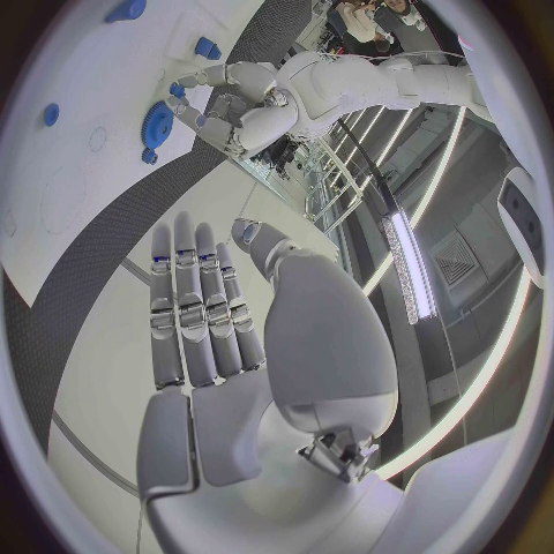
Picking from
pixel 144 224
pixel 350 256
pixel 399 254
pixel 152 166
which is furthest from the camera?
pixel 350 256

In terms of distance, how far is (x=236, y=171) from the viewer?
1214 millimetres

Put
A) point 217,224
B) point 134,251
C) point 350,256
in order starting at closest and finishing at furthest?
point 134,251 → point 217,224 → point 350,256

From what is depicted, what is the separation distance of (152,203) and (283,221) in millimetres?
1088

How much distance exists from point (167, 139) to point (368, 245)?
9.212 ft

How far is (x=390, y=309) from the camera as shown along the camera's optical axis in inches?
64.94

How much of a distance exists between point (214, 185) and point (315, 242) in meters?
0.949

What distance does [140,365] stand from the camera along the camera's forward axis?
29.42 inches

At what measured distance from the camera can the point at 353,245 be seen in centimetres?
249.1

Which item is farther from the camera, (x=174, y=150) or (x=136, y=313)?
(x=136, y=313)

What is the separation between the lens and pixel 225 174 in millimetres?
1178

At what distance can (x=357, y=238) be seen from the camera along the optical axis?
2.460 m

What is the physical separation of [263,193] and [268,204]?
0.100 metres

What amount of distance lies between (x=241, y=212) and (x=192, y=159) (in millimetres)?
914

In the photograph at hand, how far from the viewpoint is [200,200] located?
1.105 meters

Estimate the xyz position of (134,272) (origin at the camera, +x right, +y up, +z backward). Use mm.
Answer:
(-905, 12, -781)

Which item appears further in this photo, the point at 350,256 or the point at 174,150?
the point at 350,256

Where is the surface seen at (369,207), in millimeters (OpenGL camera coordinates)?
(1789, 987, -2346)

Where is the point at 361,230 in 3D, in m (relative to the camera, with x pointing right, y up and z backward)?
(1.623, 0.644, -2.430)

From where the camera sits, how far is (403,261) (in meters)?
0.458

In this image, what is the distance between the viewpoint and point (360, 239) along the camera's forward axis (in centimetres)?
239.2

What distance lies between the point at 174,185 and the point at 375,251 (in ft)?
8.745

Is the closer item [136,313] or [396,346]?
[136,313]
